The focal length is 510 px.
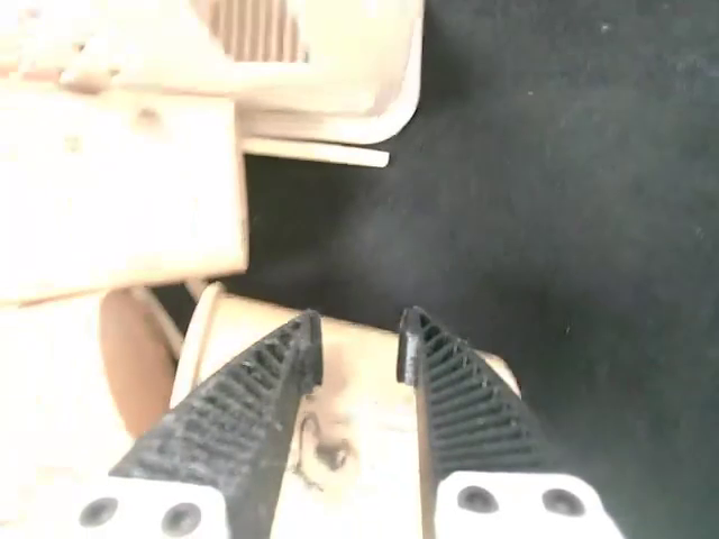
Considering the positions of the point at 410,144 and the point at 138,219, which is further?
the point at 410,144

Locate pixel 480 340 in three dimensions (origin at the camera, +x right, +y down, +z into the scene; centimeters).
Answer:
(3.9, 2.5, 18.0)

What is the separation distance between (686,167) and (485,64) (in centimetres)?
8.0

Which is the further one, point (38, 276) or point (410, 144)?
point (410, 144)

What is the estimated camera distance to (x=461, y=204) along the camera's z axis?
7.15 inches

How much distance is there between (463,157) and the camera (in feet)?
0.597

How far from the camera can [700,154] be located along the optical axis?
7.11 inches

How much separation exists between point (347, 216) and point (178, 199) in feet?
0.214

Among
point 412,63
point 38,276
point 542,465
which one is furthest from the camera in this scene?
point 412,63

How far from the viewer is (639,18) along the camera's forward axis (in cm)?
18.2

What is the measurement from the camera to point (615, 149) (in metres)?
0.181

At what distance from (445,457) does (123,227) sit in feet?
0.317

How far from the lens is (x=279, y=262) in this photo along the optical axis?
0.598 feet

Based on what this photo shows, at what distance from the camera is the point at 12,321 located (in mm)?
127

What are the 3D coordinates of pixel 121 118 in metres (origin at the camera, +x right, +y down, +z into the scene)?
(-0.063, -0.038, 0.129)

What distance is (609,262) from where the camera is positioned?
181mm

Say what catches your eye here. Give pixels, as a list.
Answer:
- basket (326, 66)

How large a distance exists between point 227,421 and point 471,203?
121 millimetres
